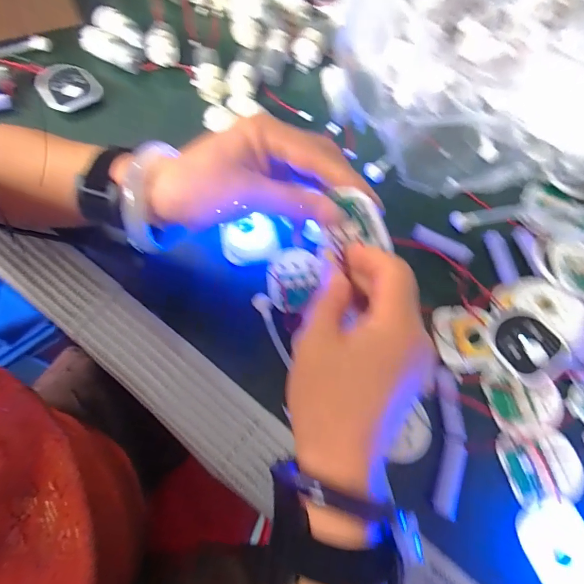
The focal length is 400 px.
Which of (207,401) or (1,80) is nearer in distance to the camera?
(207,401)

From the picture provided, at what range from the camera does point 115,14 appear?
0.44 m

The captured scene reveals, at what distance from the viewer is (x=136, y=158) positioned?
10.28 inches

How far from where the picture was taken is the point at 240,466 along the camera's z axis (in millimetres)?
293

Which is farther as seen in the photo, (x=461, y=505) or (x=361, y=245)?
(x=461, y=505)

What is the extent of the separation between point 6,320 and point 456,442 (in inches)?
21.45

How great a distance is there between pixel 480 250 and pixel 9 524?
16.46 inches

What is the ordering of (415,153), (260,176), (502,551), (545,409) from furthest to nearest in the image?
1. (415,153)
2. (545,409)
3. (502,551)
4. (260,176)

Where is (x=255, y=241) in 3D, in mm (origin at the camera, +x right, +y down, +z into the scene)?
(-33, -46, 362)

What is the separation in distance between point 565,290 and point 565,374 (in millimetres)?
73

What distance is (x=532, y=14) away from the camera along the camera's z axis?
42.4cm

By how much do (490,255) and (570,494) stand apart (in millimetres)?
197

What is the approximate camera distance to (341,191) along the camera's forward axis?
23.2 centimetres

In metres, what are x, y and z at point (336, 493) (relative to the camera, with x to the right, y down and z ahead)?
(0.020, 0.091, 0.181)

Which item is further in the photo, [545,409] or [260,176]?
[545,409]

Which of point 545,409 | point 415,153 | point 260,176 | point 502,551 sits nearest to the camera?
point 260,176

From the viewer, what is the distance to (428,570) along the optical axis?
27.3 centimetres

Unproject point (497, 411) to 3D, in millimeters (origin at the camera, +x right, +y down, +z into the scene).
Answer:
(159, 93, 311)

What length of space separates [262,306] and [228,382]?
68 mm

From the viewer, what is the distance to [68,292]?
1.111ft

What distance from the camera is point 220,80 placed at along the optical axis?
0.43 metres

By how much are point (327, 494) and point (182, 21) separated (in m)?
0.57

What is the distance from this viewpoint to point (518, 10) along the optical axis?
43.3 centimetres
